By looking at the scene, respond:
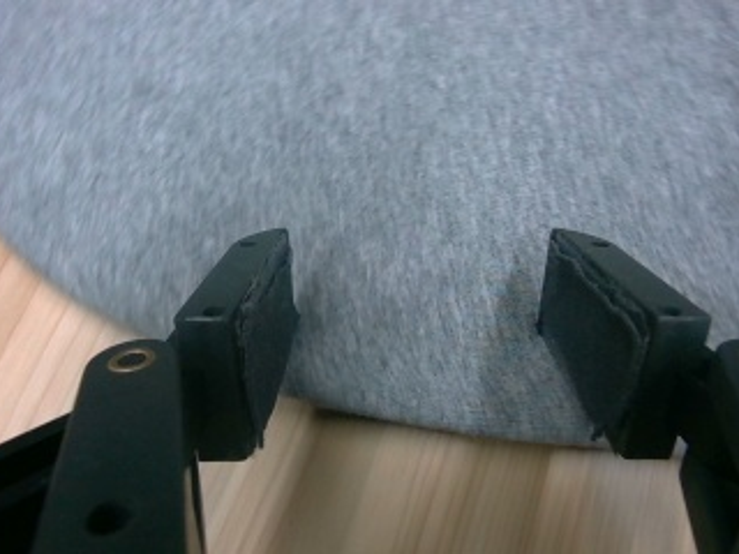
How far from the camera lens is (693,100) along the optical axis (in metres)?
0.11

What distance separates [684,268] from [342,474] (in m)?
0.08

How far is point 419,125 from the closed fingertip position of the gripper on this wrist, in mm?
37

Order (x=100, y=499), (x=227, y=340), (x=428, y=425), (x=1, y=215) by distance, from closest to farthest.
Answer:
(x=100, y=499) → (x=227, y=340) → (x=428, y=425) → (x=1, y=215)

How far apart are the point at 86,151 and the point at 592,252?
0.393ft

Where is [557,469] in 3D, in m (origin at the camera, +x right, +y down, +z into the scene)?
(0.038, 0.039, 0.099)

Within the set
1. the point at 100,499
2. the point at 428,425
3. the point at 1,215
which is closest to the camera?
the point at 100,499

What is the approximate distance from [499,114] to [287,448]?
0.283ft

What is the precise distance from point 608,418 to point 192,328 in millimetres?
64

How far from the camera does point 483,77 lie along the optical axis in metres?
0.12

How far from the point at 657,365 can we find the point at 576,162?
53 mm

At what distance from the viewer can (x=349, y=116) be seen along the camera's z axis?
0.12 m

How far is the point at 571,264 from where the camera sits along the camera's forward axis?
84mm

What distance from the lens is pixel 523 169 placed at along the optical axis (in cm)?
10.7

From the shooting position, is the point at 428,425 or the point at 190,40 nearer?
the point at 428,425

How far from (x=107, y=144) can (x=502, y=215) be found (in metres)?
0.10

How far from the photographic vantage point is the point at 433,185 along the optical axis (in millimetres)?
107

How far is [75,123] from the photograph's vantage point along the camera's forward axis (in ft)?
0.42

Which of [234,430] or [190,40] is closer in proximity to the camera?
[234,430]

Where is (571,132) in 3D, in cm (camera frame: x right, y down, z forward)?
(4.5, -3.2, 11.0)

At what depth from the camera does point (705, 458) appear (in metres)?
0.07

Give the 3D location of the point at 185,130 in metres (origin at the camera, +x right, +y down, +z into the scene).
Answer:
(-0.046, -0.037, 0.127)

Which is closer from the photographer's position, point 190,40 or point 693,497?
point 693,497

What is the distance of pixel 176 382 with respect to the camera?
6.4 centimetres

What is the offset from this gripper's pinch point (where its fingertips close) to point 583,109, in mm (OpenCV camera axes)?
(36, -40, 2)

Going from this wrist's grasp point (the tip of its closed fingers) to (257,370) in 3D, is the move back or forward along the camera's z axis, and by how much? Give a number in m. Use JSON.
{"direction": "back", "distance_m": 0.034}

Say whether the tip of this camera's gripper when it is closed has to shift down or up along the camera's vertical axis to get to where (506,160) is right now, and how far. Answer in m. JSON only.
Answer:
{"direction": "up", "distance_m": 0.027}
